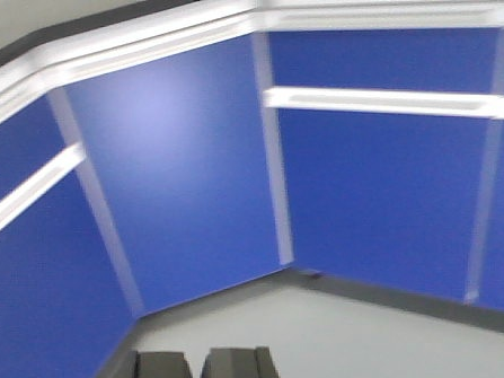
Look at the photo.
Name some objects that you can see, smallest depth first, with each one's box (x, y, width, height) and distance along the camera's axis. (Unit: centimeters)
blue cabinet: [271, 29, 227, 64], 89.3 cm
blue cabinet: [68, 37, 212, 274], 108.7 cm
blue cabinet: [280, 111, 206, 189], 109.4 cm

